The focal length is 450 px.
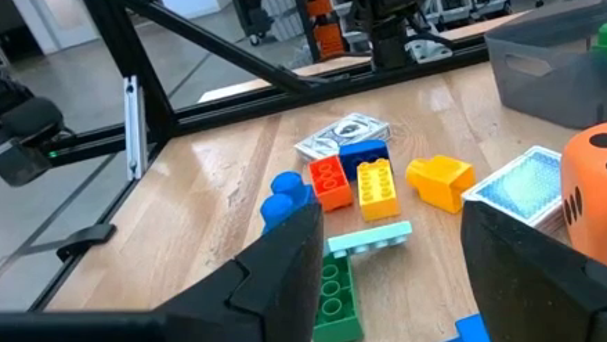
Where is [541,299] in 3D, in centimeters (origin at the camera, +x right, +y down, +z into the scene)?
(3.7, 2.0, 6.8)

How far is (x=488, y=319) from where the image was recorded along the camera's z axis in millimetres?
89

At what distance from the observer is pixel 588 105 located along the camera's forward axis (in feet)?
1.236

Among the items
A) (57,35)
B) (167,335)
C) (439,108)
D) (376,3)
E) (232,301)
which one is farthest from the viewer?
(57,35)

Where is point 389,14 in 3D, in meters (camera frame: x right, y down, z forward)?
(0.117, -0.213, 0.590)

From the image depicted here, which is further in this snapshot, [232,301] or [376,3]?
[376,3]

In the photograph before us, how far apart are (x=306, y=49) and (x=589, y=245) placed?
2682 mm

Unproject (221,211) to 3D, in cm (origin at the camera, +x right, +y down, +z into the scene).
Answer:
(-8.3, 4.1, 48.1)

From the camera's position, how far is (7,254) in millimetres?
2395

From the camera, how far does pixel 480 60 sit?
602 mm

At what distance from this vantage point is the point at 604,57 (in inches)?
13.88

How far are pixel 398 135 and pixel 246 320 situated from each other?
462 mm

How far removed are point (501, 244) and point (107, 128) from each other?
772 mm

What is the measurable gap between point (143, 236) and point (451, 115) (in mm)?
361

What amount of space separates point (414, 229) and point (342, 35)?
2342 millimetres

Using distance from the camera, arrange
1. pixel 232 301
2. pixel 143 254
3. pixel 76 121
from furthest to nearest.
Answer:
pixel 76 121
pixel 143 254
pixel 232 301

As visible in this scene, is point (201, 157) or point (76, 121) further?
point (76, 121)

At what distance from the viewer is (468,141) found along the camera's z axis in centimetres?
44.4

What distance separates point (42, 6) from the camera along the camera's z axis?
5015 mm

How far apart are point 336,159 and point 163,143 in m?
0.357

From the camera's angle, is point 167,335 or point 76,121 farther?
point 76,121

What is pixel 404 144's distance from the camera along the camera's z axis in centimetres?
47.9

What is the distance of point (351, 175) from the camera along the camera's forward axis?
0.445 metres
